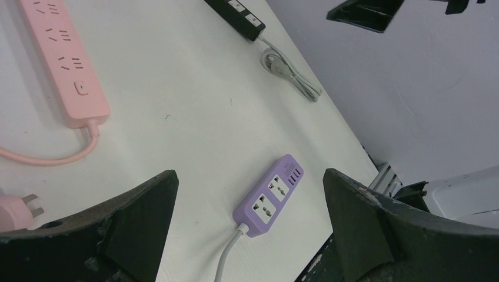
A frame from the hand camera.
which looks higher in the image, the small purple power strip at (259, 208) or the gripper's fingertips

the gripper's fingertips

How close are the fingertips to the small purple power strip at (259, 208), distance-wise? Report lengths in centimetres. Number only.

23

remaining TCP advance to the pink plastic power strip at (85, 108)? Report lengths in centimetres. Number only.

13

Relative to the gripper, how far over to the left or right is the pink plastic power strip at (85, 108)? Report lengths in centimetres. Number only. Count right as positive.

-19

